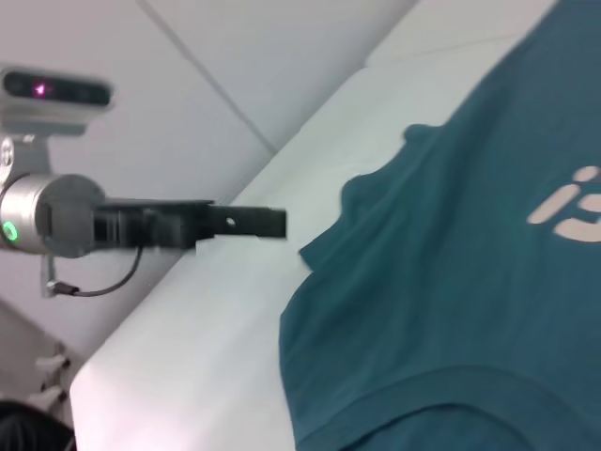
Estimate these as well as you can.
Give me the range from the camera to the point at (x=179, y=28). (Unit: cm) 77.7 centimetres.
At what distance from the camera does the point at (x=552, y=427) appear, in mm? 260 millimetres.
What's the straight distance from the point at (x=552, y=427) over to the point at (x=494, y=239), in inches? 5.5 inches.
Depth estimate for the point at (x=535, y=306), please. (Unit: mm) 313 millimetres.
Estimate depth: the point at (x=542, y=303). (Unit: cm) 31.2 centimetres.
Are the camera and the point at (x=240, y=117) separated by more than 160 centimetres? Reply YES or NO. NO.
